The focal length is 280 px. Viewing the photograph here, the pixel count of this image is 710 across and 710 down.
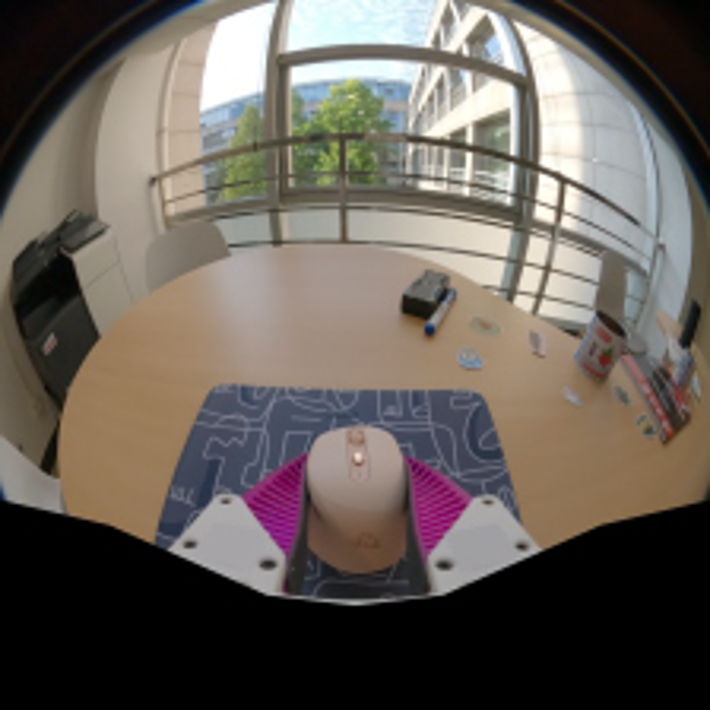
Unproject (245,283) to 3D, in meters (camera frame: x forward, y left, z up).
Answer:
(0.503, 0.215, 0.138)

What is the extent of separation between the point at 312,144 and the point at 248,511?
168.6 cm

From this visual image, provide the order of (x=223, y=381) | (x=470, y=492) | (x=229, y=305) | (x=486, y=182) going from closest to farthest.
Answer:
(x=470, y=492) → (x=223, y=381) → (x=229, y=305) → (x=486, y=182)

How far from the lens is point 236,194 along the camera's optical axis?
4.721 ft

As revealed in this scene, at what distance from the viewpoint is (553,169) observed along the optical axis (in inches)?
41.48

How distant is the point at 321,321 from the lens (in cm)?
39.2

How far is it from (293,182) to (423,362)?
155.7 cm

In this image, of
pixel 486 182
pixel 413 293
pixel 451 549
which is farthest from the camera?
pixel 486 182

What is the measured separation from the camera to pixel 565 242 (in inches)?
50.28

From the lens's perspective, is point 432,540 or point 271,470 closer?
point 432,540

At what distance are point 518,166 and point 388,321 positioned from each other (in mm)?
1576

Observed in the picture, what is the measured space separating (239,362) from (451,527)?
306 millimetres

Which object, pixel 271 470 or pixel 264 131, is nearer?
pixel 271 470

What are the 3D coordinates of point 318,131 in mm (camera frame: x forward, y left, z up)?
(1184, 211, 1269)

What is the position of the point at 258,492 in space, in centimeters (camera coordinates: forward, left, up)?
(10.0, 4.0, -5.8)

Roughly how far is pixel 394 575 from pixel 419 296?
34.6 cm

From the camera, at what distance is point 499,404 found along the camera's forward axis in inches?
10.66

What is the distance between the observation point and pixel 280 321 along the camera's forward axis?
15.49 inches

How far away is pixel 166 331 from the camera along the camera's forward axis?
38.1 centimetres

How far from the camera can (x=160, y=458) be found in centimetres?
20.9

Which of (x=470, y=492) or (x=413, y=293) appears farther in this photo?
(x=413, y=293)

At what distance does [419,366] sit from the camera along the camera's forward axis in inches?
12.57

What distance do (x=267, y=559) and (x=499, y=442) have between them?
9.23 inches
